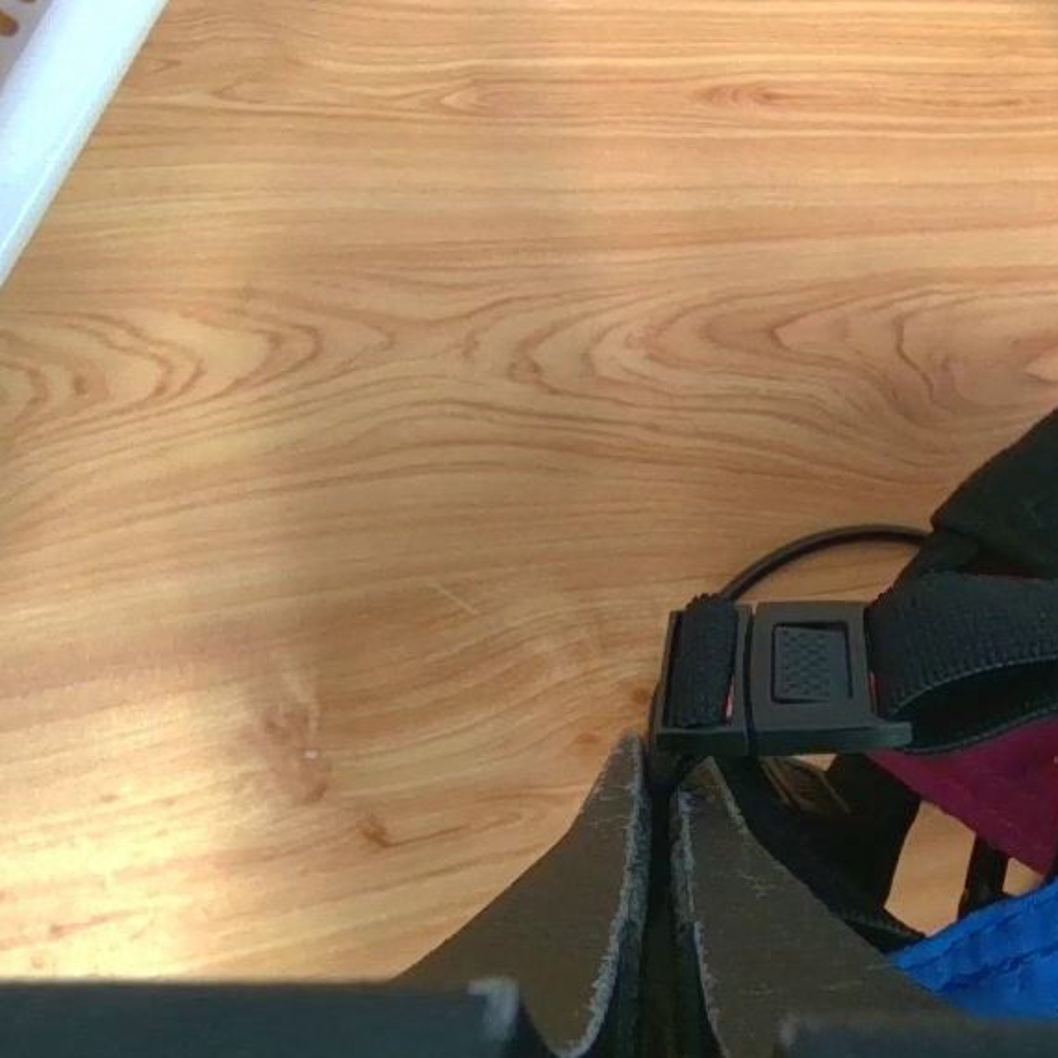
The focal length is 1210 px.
- Does the buckle at 764,693 measure less than 0.01 m from side to side? Reply YES or NO.
- NO
